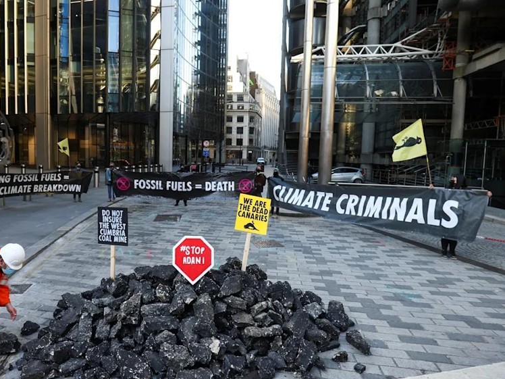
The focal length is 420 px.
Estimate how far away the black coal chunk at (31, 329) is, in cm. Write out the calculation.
Edges: (21, 328), (39, 328)
Real size ≈ 24.1 cm
Size in the image = 39 - 21 = 18 px
Depth = focal length · real size / size in the image = 420 · 24.1 / 18 = 562.3 cm
